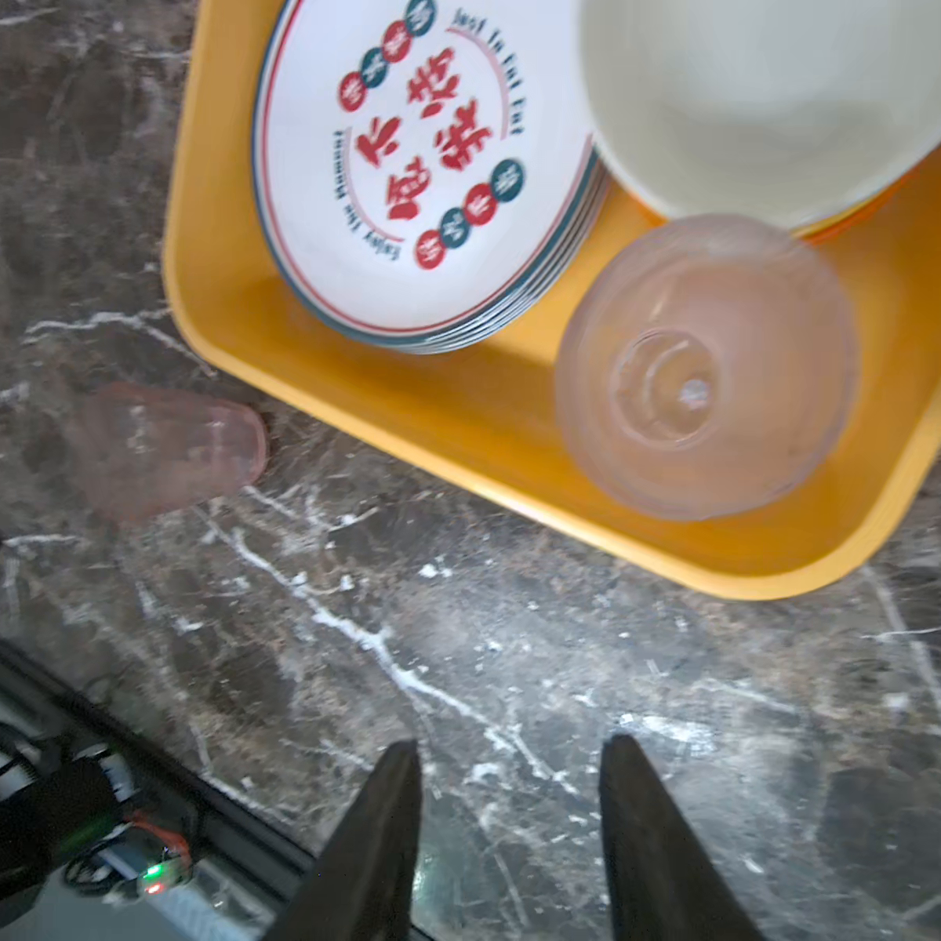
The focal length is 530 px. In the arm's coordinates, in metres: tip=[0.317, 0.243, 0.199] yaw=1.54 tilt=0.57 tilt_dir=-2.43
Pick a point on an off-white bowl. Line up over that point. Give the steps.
Off-white bowl: at (765, 109)
Going straight down, the gripper lands at: (656, 551)
Gap right in the picture ≈ 0.045 m
Gap up in the picture ≈ 0.164 m
Picture right, in the arm's axes = (cos(yaw), sin(yaw)) = (cos(1.54), sin(1.54)) = (0.031, 1.000)
Picture up, in the arm's axes = (-sin(yaw), cos(yaw)) = (-1.000, 0.031)
Move = gap right · picture right + gap up · picture up = 0.045 · (0.031, 1.000) + 0.164 · (-1.000, 0.031) = (-0.163, 0.050) m
Goal = tip + move = (0.317, 0.243) + (-0.163, 0.050) = (0.154, 0.293) m
Length of the move = √((-0.163)² + 0.050²) = 0.170 m
Lined up before the move (within 0.02 m)? 0.170 ≥ 0.02, so no
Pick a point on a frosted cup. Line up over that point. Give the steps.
Frosted cup: at (708, 350)
Going straight down, the gripper lands at: (656, 551)
Gap right in the picture ≈ 0.030 m
Gap up in the picture ≈ 0.076 m
Picture right, in the arm's axes = (cos(yaw), sin(yaw)) = (cos(1.54), sin(1.54)) = (0.031, 1.000)
Picture up, in the arm's axes = (-sin(yaw), cos(yaw)) = (-1.000, 0.031)
Move = gap right · picture right + gap up · picture up = 0.030 · (0.031, 1.000) + 0.076 · (-1.000, 0.031) = (-0.075, 0.032) m
Goal = tip + move = (0.317, 0.243) + (-0.075, 0.032) = (0.242, 0.275) m
Length of the move = √((-0.075)² + 0.032²) = 0.082 m
Lined up before the move (within 0.02 m)? 0.082 ≥ 0.02, so no
